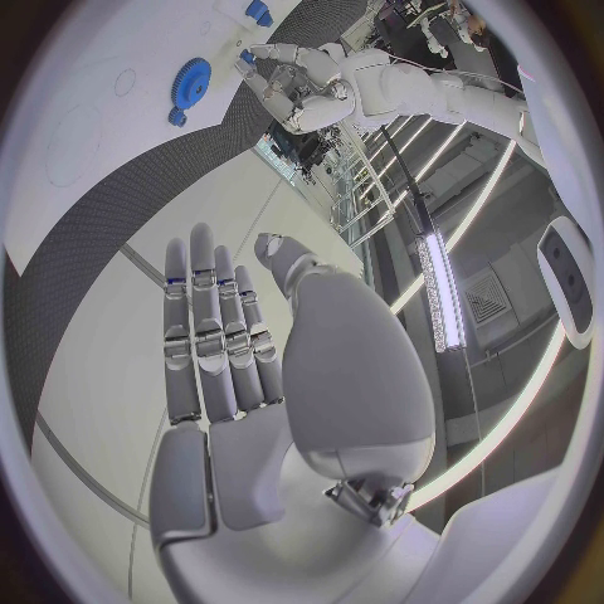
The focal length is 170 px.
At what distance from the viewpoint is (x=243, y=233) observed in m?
1.046

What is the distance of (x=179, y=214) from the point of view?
82.8cm

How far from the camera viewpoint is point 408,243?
8.622 ft

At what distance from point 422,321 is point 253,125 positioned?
105.89 inches

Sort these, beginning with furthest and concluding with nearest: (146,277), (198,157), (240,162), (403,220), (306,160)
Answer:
(403,220) > (306,160) > (240,162) > (146,277) > (198,157)

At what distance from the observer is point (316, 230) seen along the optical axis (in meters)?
1.296

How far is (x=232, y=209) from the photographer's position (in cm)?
99.9

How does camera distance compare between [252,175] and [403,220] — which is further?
[403,220]

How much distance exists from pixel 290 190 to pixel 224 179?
486 mm

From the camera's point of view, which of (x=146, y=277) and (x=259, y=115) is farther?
(x=146, y=277)

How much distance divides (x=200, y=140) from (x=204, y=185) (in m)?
0.856

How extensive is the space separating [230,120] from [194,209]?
797 millimetres

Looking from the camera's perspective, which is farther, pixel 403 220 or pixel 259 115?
pixel 403 220

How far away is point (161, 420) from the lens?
2.167ft

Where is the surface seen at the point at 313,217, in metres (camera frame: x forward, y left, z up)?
(1.282, -0.130, 0.534)

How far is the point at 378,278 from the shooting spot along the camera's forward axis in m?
3.025

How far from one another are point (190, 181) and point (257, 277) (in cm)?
79.3

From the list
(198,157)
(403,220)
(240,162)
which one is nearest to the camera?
(198,157)

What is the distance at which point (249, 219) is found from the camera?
1.060 metres

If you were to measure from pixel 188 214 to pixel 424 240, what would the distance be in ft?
4.140

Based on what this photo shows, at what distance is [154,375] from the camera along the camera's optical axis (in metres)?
0.721

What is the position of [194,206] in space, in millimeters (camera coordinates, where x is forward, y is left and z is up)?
(874, 640, 467)

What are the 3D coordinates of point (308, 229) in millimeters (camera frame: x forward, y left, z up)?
(1264, -88, 441)
